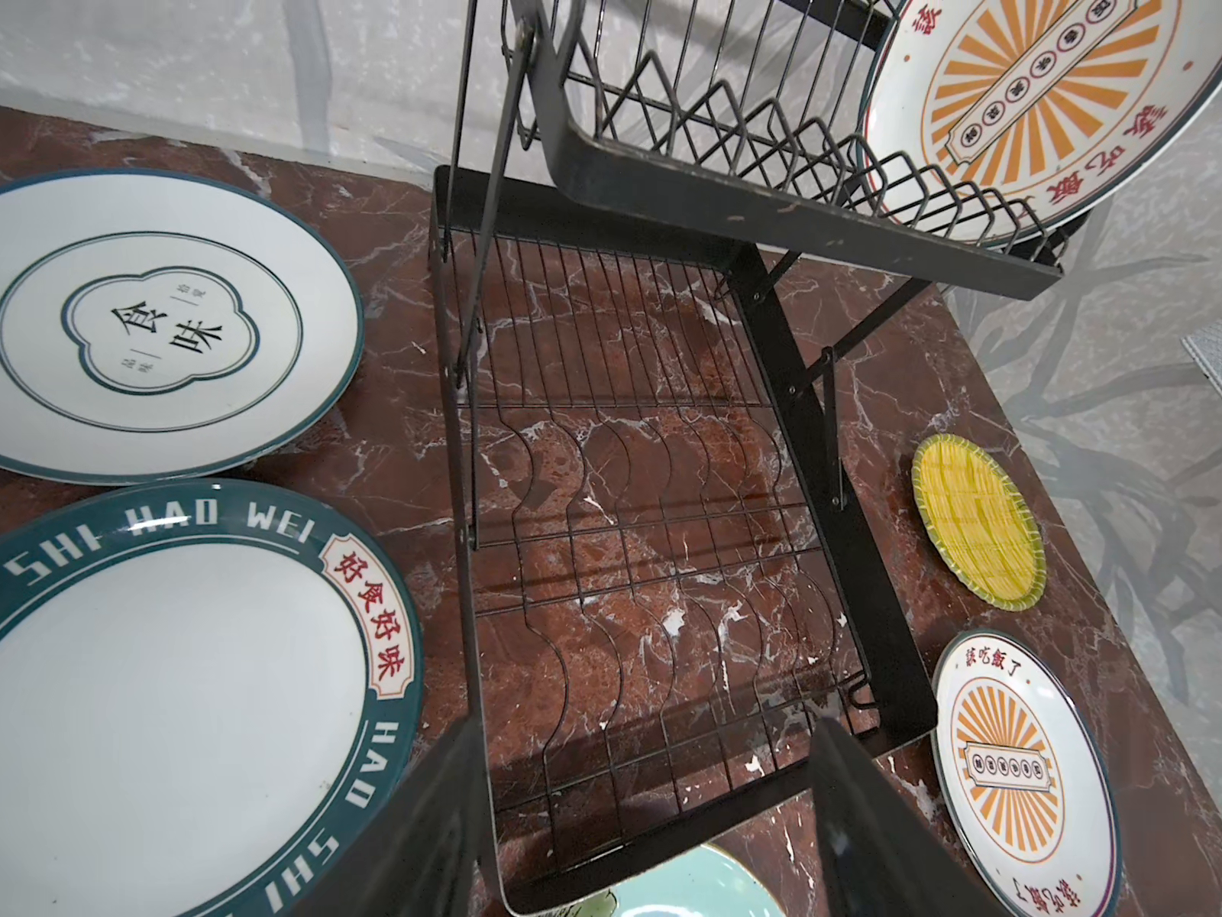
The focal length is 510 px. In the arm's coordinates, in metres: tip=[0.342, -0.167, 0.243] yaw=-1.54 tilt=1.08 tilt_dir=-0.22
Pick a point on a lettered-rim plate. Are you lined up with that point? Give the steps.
Lettered-rim plate: pixel (145, 699)
Where the gripper would land if lowered vertically: (475, 780)
Offset right in the picture ≈ -0.149 m
Offset up in the picture ≈ 0.028 m
Picture right, in the arm's axes = (cos(yaw), sin(yaw)) = (cos(-1.54), sin(-1.54)) = (0.031, -1.000)
Picture up, in the arm's axes = (-sin(yaw), cos(yaw)) = (1.000, 0.031)
Move = offset right × picture right + offset up × picture up = -0.149 × (0.031, -1.000) + 0.028 × (1.000, 0.031) = (0.023, 0.150) m
Goal = tip + move = (0.342, -0.167) + (0.023, 0.150) = (0.365, -0.017) m
Distance to move = √(0.023² + 0.150²) = 0.152 m
Lined up (within 0.02 m)? 0.152 ≥ 0.02, so no
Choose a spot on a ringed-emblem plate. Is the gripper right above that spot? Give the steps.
Ringed-emblem plate: pixel (138, 325)
Where the gripper would land if lowered vertically: (475, 780)
Offset right in the picture ≈ -0.225 m
Offset up in the picture ≈ 0.208 m
Picture right, in the arm's axes = (cos(yaw), sin(yaw)) = (cos(-1.54), sin(-1.54)) = (0.031, -1.000)
Picture up, in the arm's axes = (-sin(yaw), cos(yaw)) = (1.000, 0.031)
Move = offset right × picture right + offset up × picture up = -0.225 × (0.031, -1.000) + 0.208 × (1.000, 0.031) = (0.201, 0.231) m
Goal = tip + move = (0.342, -0.167) + (0.201, 0.231) = (0.543, 0.064) m
Distance to move = √(0.201² + 0.231²) = 0.306 m
Lined up (within 0.02 m)? 0.306 ≥ 0.02, so no
